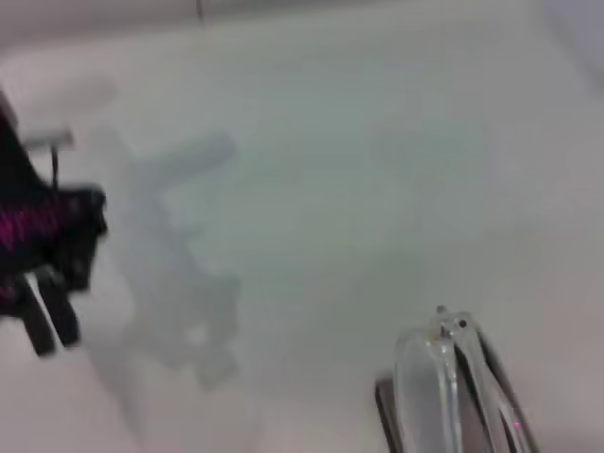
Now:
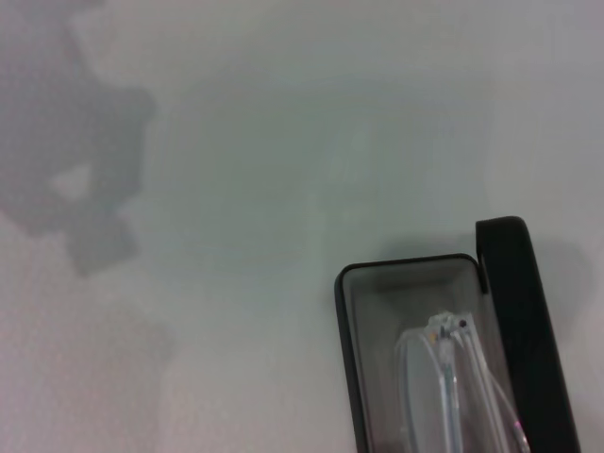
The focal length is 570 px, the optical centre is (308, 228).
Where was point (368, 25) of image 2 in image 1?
[379, 244]
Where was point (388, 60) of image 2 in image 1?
[395, 263]
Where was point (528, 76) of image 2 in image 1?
[494, 260]
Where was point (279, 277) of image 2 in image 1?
[338, 414]
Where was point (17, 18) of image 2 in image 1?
[163, 273]
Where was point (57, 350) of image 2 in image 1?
out of view
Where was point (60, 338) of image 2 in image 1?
out of view
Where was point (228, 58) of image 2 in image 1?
[291, 277]
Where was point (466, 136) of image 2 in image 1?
[456, 304]
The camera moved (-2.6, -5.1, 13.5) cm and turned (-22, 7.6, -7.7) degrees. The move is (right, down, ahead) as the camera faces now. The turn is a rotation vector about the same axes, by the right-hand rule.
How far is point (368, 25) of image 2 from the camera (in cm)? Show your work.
In image 1: (379, 244)
Lens distortion: small
With the camera's turn undone = (379, 244) rotated by (22, -7.6, 7.7) degrees = (317, 22)
Shift in x = 317 - 368 = -51 px
Pixels from centre = 317 - 308 = 9 px
Depth = (focal length * move right - pixels from centre * move ahead) / shift = (570 * (-2.6) - 9 * 13.5) / (-51) = (-1482 - 121.5) / (-51) = -1603.5 / (-51) = 31.4 cm
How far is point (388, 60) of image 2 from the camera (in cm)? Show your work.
In image 1: (395, 263)
Lens distortion: small
With the camera's turn undone = (395, 263) rotated by (22, -7.6, 7.7) degrees = (330, 46)
Shift in x = 330 - 388 = -58 px
Pixels from centre = 330 - 308 = 22 px
Depth = (focal length * move right - pixels from centre * move ahead) / shift = (570 * (-2.6) - 22 * 13.5) / (-58) = (-1482 - 297) / (-58) = -1779 / (-58) = 30.7 cm
